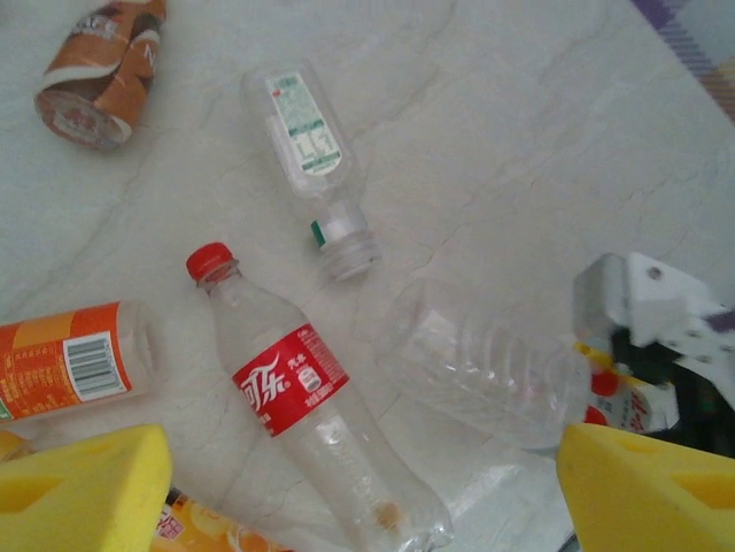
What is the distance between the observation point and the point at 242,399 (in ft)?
1.02

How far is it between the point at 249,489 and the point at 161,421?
7.4cm

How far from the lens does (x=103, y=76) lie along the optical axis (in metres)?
0.30

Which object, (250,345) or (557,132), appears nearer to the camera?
(250,345)

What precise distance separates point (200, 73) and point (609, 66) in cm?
44.8

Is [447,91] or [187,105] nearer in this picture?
[187,105]

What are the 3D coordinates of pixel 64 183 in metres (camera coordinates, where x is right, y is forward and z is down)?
(-0.218, 0.328, -0.069)

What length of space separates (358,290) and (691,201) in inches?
15.21

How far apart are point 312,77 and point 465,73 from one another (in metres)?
0.20

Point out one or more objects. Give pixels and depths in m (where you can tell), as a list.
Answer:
- crushed orange-brown bottle (98, 69): 0.297 m
- green label (306, 148): 0.316 m
- orange bottle (69, 369): 0.240 m
- red-labelled clear bottle (293, 390)

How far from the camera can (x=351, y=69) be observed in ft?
1.39

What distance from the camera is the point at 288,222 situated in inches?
14.19

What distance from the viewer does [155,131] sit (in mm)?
357

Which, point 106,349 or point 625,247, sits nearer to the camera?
point 106,349

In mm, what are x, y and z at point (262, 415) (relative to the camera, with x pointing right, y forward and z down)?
(-60, 272, 84)

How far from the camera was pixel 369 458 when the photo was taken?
0.907 feet

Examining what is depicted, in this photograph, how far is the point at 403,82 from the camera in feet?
1.42

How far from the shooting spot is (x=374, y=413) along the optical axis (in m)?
0.33
